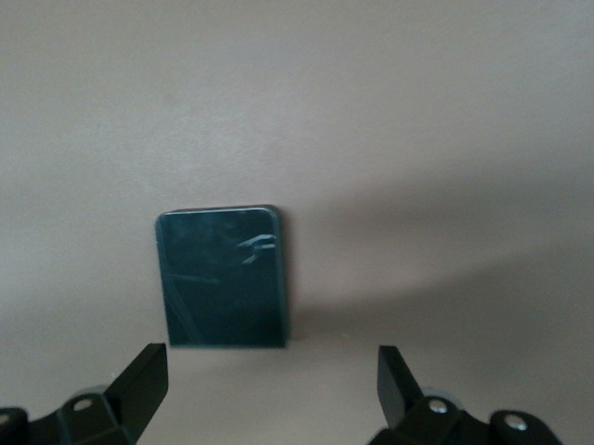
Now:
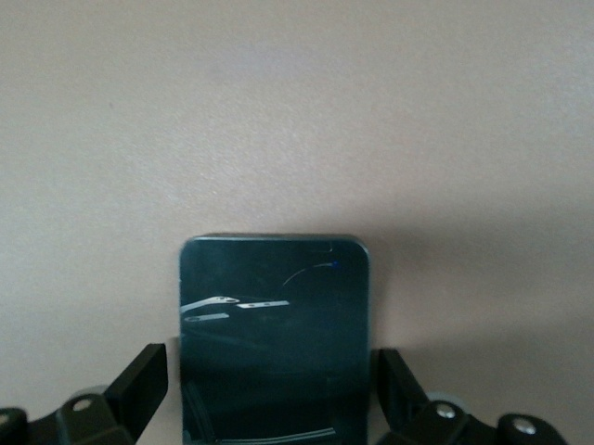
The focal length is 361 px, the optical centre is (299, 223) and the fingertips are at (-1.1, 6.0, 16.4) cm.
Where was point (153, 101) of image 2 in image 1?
[128, 120]
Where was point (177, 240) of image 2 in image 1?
[153, 216]
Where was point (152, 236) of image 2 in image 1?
[137, 215]
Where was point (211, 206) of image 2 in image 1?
[175, 191]
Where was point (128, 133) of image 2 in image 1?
[114, 144]
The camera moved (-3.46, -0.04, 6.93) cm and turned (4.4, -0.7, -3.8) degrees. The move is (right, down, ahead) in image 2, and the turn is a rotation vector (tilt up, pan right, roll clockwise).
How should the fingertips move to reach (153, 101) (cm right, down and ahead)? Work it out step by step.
Same point in image 1: (128, 120)
Lens distortion: small
Corrected for the turn = (128, 120) rotated by (-4.4, 0.7, 3.8) degrees = (143, 139)
Shift in y = 139 - 101 = 38 px
Pixels from centre = 139 - 223 = -84 px
Depth = (focal length × move down - pixels from centre × move ahead) / shift = (361 × (-0.04) - (-84) × 6.93) / 38 = (-14.44 - (-582.12)) / 38 = 567.68 / 38 = 14.9 cm
Right of the camera = (x - centre x) × depth / focal length = (153 - 299) × 14.9 / 361 = -6.0 cm
Down from the camera = (y - centre y) × depth / focal length = (101 - 223) × 14.9 / 361 = -5.0 cm
From the fingertips = (right, down, depth) - fingertips = (-6.0, -5.0, 14.9) - (-1.1, 6.0, 16.4) = (-4.9, -11.0, -1.5) cm
Is that point where the fingertips would close? no
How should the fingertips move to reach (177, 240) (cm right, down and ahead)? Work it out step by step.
Same point in image 1: (153, 216)
Lens distortion: small
Corrected for the turn = (153, 216) rotated by (-4.4, 0.7, 3.8) degrees = (158, 234)
Shift in x = 158 - 177 = -19 px
Pixels from centre = 158 - 299 = -141 px
Depth = (focal length × move right - pixels from centre × move ahead) / shift = (361 × (-3.46) - (-141) × 6.93) / (-19) = (-1249.06 - (-977.13)) / (-19) = -271.93 / (-19) = 14.3 cm
Right of the camera = (x - centre x) × depth / focal length = (177 - 299) × 14.3 / 361 = -4.8 cm
Down from the camera = (y - centre y) × depth / focal length = (240 - 223) × 14.3 / 361 = 0.7 cm
From the fingertips = (right, down, depth) - fingertips = (-4.8, 0.7, 14.3) - (-1.1, 6.0, 16.4) = (-3.7, -5.3, -2.1) cm
Is that point where the fingertips would close? no
